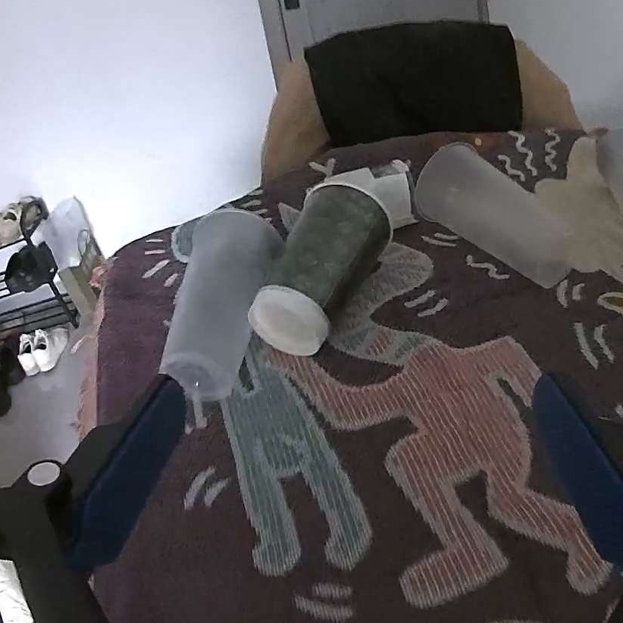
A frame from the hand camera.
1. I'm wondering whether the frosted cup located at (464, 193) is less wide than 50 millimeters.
Nope.
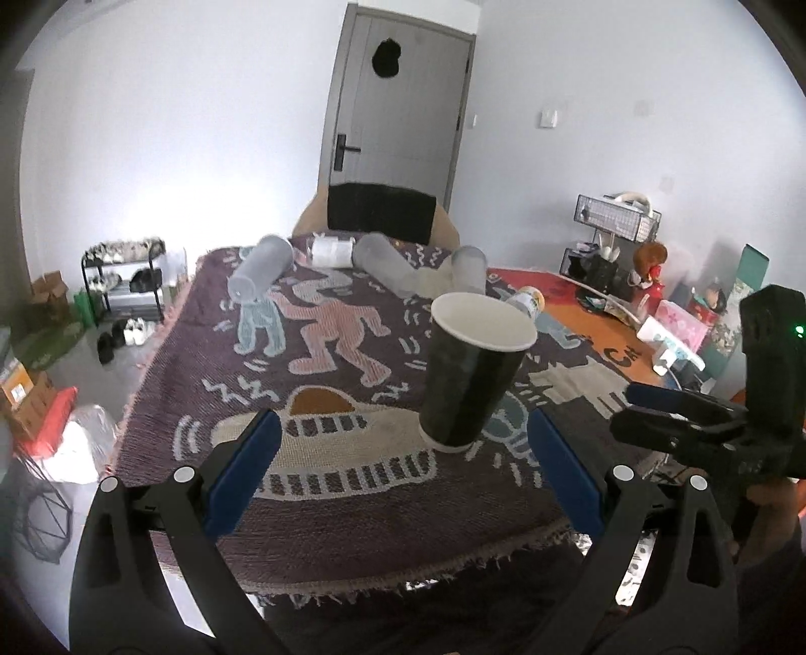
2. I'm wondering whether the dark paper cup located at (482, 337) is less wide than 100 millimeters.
Yep.
